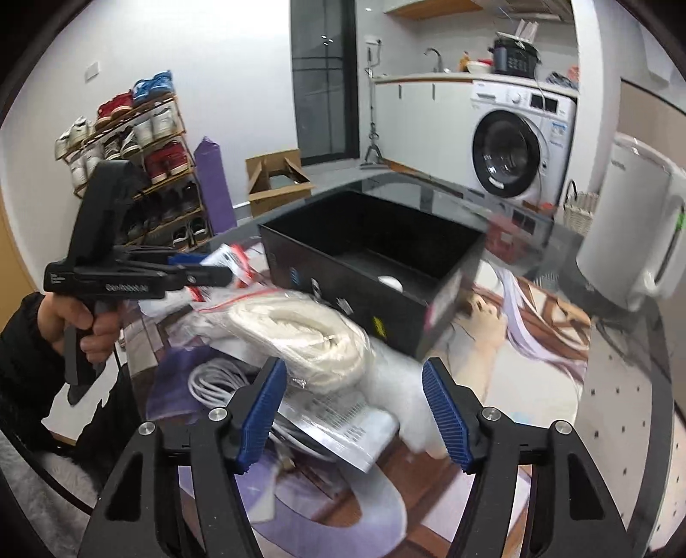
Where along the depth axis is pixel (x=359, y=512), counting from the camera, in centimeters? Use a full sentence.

Pixel (x=359, y=512) has a depth from the camera of 12 centimeters.

